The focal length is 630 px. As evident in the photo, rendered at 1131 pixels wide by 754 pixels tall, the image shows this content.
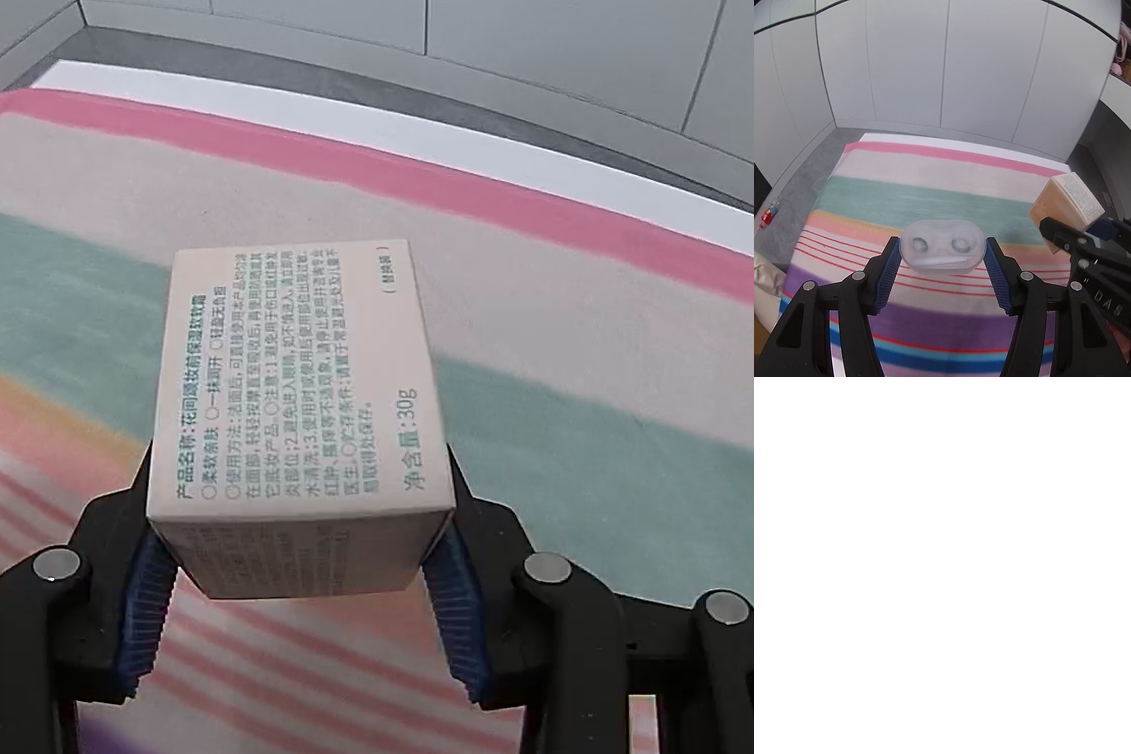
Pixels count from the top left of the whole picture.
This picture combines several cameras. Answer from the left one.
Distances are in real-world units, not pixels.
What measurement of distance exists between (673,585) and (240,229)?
253mm

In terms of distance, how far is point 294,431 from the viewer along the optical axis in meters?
0.088

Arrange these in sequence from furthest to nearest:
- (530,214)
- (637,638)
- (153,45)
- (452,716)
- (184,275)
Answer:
(153,45) > (530,214) > (452,716) > (184,275) > (637,638)

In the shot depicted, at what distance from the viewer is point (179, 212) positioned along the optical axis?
30.3cm

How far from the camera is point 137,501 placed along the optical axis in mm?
92

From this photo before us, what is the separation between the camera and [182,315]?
0.096 meters

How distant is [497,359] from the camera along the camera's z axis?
0.859 ft

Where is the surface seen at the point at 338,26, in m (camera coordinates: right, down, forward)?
(-0.057, -0.631, 1.013)

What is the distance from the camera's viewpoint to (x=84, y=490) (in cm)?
22.9

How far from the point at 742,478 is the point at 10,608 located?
10.31 inches

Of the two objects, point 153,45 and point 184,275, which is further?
point 153,45

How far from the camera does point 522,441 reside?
0.244 meters

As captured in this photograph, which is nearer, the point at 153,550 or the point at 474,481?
the point at 153,550

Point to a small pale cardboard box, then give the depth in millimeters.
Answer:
[301, 397], 90 millimeters

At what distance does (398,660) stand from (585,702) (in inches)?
6.19

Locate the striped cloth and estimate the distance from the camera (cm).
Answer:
(597, 416), 24.9 cm

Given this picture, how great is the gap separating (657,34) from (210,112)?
76.6cm

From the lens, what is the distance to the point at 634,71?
0.847m

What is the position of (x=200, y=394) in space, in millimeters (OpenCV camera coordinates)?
(-26, 3, 90)
